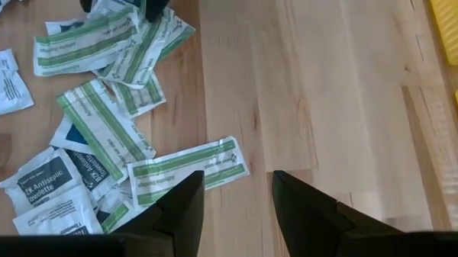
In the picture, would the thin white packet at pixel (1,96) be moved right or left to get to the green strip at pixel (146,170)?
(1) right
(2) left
1
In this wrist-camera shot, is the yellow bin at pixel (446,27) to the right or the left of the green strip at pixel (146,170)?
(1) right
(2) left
1
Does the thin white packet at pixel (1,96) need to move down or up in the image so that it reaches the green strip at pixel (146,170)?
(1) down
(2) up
1
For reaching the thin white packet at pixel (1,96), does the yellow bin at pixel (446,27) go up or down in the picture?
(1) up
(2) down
2
